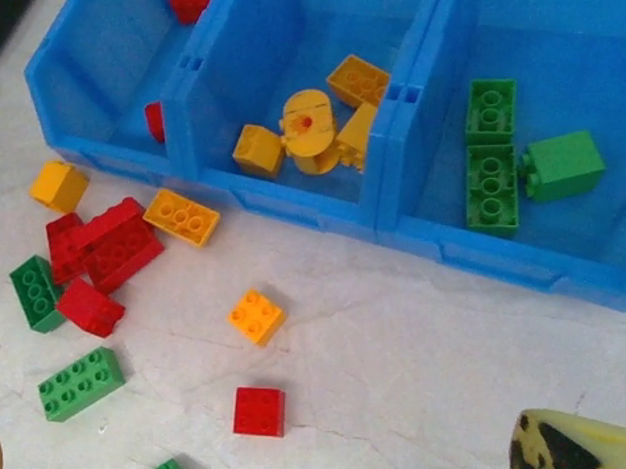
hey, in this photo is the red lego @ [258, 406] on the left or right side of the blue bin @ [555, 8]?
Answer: left
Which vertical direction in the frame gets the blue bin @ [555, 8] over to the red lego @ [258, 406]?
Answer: down
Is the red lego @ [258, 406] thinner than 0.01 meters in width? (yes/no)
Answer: No
